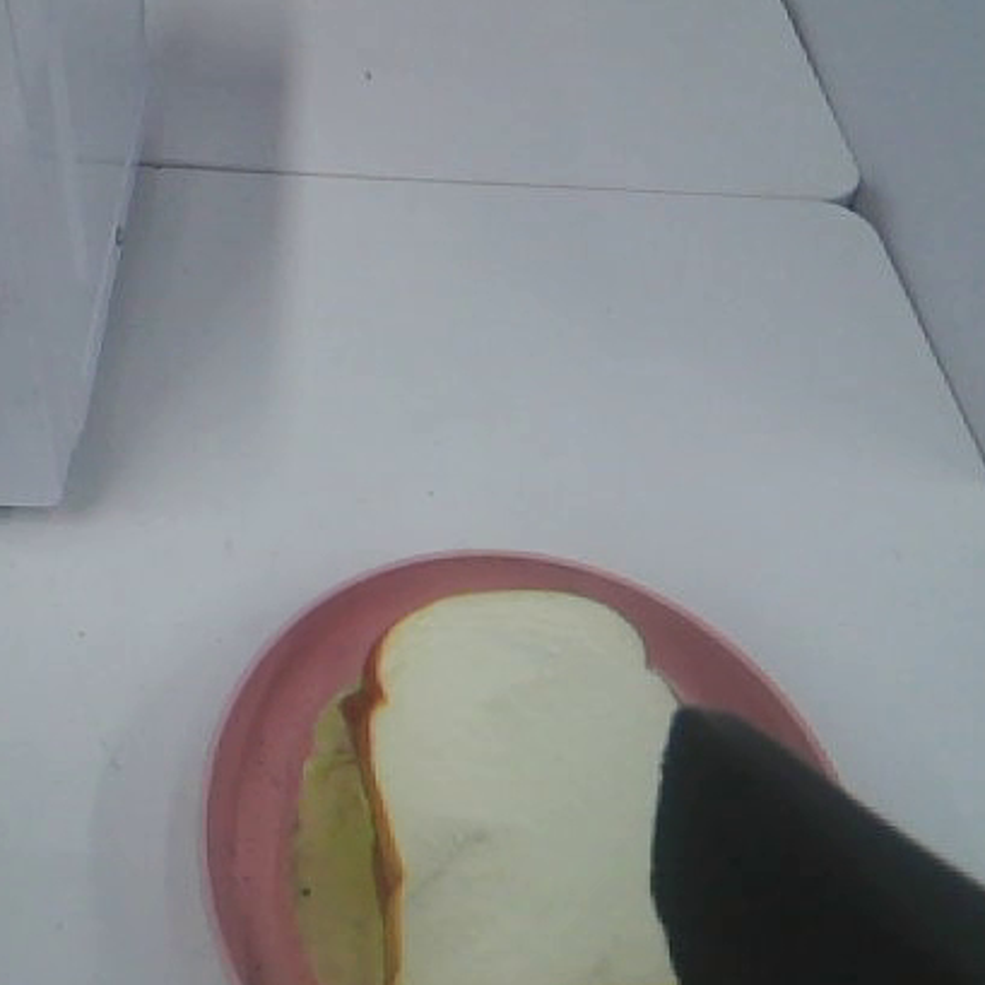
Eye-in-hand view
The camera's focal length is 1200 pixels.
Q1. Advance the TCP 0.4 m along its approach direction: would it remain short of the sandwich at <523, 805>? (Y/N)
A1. N.

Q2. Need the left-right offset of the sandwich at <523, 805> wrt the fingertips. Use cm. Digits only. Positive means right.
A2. +6.5

